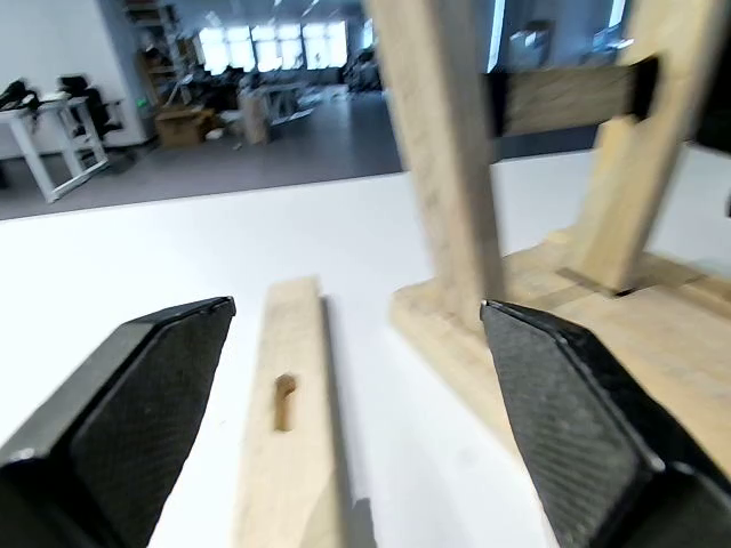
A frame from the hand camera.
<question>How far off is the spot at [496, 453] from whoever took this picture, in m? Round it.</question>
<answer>0.15 meters</answer>
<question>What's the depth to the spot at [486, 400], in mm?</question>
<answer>153 millimeters</answer>
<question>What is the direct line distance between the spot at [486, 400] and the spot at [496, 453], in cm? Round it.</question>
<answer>2 centimeters</answer>
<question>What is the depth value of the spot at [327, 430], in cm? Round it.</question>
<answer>14 centimeters</answer>
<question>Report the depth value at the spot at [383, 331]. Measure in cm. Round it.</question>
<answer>22 centimeters</answer>
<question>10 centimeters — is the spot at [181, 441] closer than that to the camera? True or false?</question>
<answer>True</answer>
